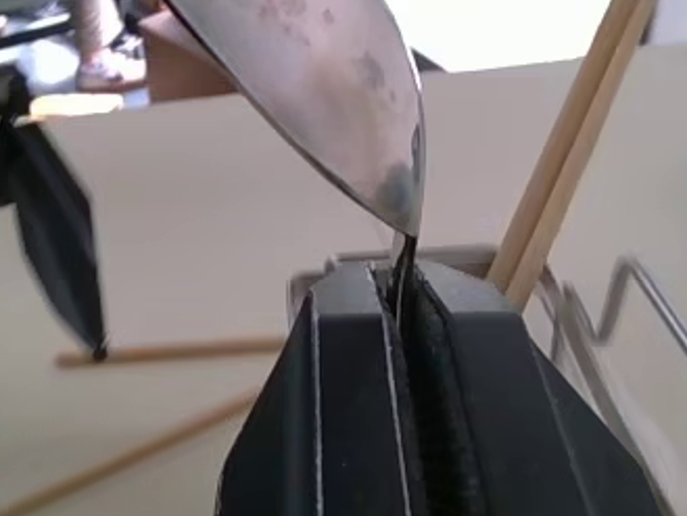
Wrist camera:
Input: Depth of the surface at (x=414, y=216) from the viewer?
Output: Looks like 109 millimetres.
Input: Depth of the surface at (x=627, y=55) from the viewer?
Output: Looks like 249 millimetres.
Input: Depth of the surface at (x=176, y=425) from the viewer?
Output: Looks like 396 millimetres.
Input: Depth of the surface at (x=353, y=352) from the viewer?
Output: Looks like 73 millimetres.
